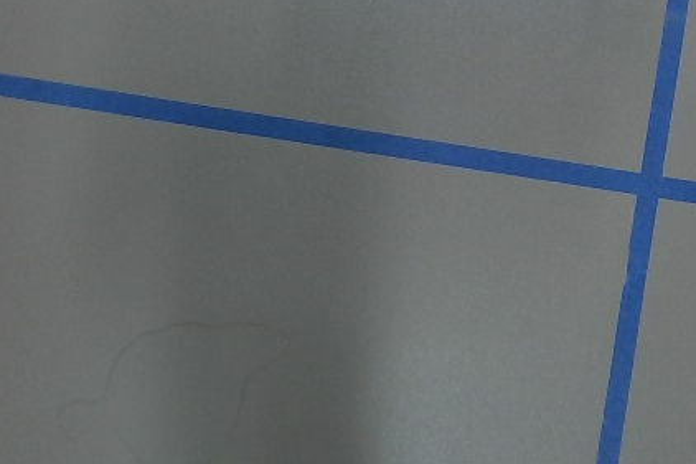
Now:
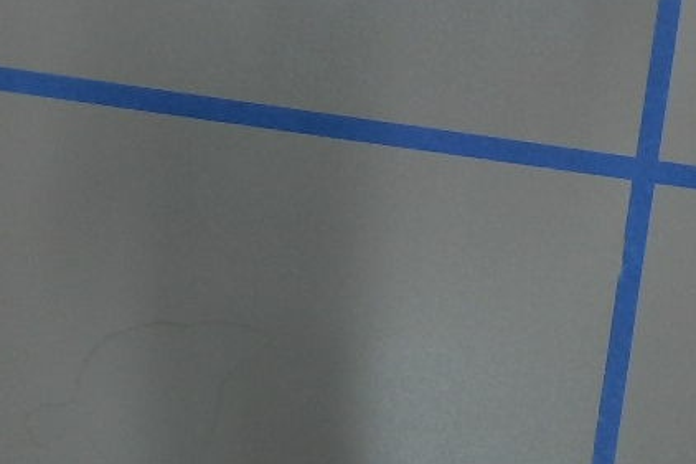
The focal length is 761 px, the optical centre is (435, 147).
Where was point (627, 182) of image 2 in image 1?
[632, 196]
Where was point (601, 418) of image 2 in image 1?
[605, 422]
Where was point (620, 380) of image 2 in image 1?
[624, 385]
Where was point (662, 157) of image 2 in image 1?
[665, 173]
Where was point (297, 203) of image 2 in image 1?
[321, 212]
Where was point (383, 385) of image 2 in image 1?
[399, 386]
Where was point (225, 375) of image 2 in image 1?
[249, 374]
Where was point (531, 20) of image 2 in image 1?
[543, 44]
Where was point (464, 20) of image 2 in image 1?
[480, 43]
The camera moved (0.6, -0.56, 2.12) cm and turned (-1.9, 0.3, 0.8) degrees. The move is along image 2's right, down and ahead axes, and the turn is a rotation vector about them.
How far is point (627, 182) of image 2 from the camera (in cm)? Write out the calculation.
In image 1: (632, 196)
Lens distortion: small
Corrected for the turn = (632, 196) rotated by (1.9, -0.3, -0.8) degrees = (628, 168)
Shift in y = 168 − 182 = -14 px
Pixels from centre = 168 − 147 = 21 px
Depth = (focal length × move down − pixels from centre × move ahead) ÷ shift = (761 × (-0.56) − 21 × 2.12) ÷ (-14) = (-426.16 − 44.52) ÷ (-14) = -470.68 ÷ (-14) = 33.6 cm
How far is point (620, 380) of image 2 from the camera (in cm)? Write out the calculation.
In image 1: (624, 385)
Lens distortion: small
Corrected for the turn = (624, 385) rotated by (1.9, -0.3, -0.8) degrees = (621, 355)
Shift in y = 355 − 380 = -25 px
Pixels from centre = 355 − 147 = 208 px
Depth = (focal length × move down − pixels from centre × move ahead) ÷ shift = (761 × (-0.56) − 208 × 2.12) ÷ (-25) = (-426.16 − 440.96) ÷ (-25) = -867.12 ÷ (-25) = 34.7 cm
